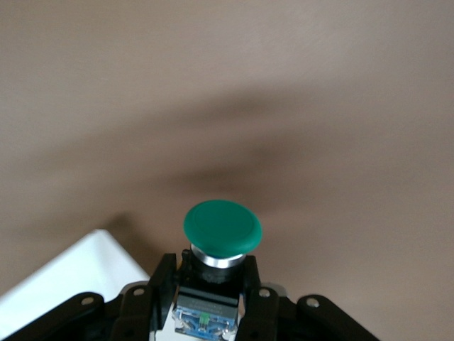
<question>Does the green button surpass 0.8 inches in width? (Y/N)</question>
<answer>Y</answer>
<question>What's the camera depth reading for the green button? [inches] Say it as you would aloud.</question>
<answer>five inches</answer>
